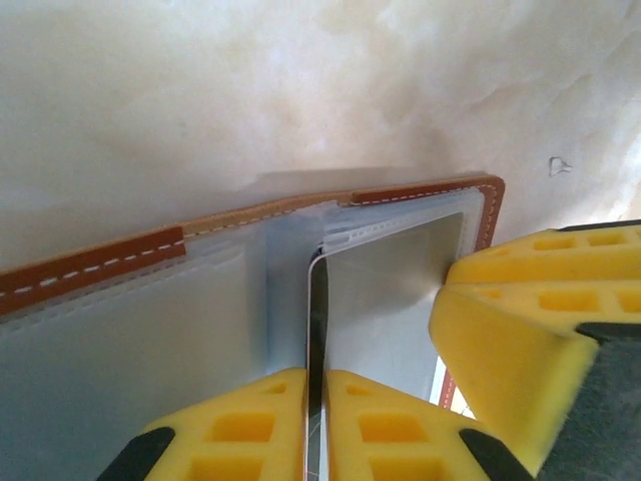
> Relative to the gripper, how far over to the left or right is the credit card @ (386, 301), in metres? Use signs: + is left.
-0.020
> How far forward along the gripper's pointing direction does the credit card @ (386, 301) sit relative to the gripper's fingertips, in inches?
1.1
